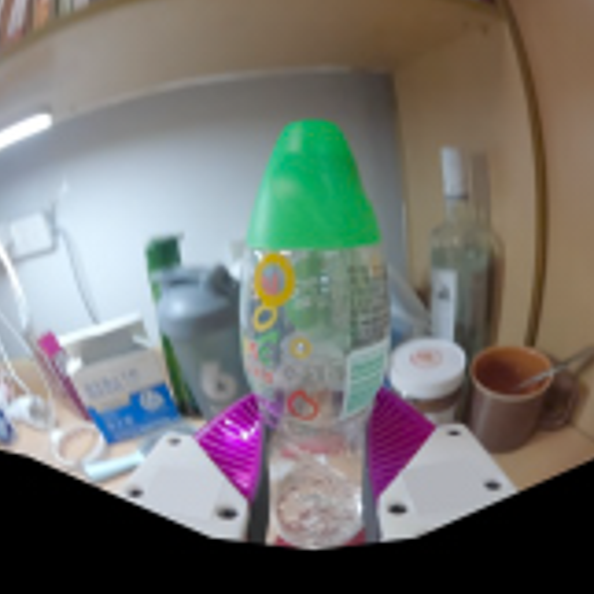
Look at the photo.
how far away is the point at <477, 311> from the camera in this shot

13 in

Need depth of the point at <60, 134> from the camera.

17 in

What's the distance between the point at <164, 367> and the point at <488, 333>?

17 in

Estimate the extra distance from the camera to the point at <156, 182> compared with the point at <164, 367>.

4 in

